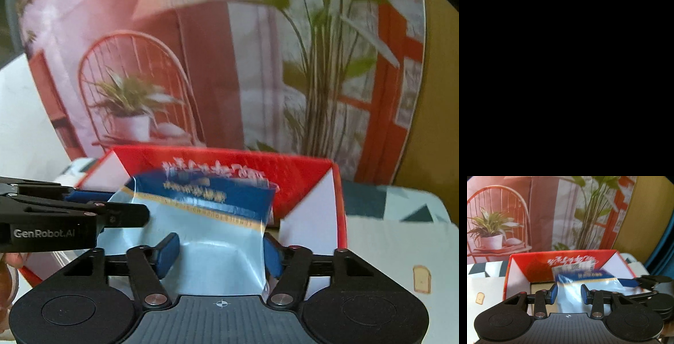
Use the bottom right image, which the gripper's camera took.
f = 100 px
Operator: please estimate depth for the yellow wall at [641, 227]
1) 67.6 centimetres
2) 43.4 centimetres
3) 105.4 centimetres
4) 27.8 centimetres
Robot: 2
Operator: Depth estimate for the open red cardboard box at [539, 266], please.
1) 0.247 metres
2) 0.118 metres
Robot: 1
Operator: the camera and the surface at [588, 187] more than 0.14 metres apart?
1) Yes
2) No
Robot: 1
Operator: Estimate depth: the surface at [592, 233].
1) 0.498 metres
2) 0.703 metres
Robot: 1
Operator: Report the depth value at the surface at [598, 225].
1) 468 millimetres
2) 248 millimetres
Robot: 1
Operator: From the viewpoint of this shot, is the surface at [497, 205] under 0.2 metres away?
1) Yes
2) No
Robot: 2
